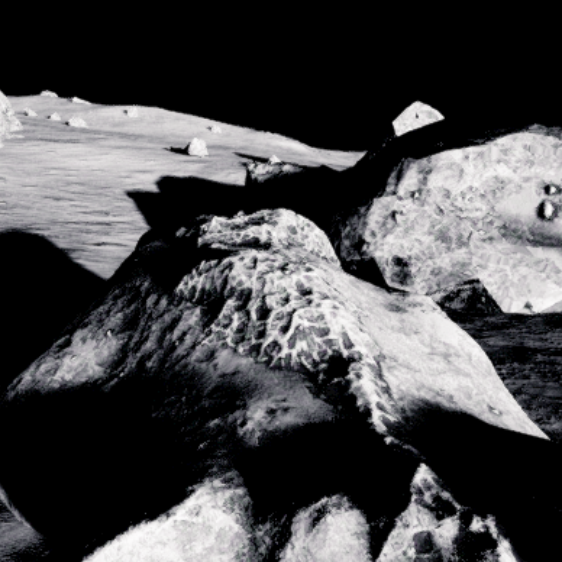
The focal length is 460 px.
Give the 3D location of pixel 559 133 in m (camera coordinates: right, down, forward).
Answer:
(7.86, -4.20, 13.95)

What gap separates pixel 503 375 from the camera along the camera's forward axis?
374 inches

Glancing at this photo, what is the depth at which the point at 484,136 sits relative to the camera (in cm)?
1502

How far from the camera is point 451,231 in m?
14.1

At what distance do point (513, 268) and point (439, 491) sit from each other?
12.4m

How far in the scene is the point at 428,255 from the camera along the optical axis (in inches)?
546

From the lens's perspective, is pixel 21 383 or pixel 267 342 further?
pixel 21 383

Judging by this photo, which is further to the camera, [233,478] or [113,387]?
[113,387]

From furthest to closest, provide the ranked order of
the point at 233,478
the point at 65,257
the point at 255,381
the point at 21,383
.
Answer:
1. the point at 65,257
2. the point at 21,383
3. the point at 255,381
4. the point at 233,478

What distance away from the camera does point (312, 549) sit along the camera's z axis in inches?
81.4

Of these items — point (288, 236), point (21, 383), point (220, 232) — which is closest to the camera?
point (21, 383)

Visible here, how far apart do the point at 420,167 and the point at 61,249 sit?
14.8 m

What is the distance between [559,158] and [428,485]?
547 inches

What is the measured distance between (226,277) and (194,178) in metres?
36.4

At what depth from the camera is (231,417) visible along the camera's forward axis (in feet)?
9.49

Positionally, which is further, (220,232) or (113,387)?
(220,232)

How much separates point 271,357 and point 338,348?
48cm

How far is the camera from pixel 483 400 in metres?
3.92

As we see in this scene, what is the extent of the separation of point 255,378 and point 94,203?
29.4m

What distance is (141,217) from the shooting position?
28.5 m

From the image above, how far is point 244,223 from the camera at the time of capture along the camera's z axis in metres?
5.49

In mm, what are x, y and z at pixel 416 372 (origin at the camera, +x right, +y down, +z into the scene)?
(1030, 712, 3704)

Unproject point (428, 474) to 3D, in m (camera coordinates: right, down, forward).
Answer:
(0.67, 0.89, 2.21)
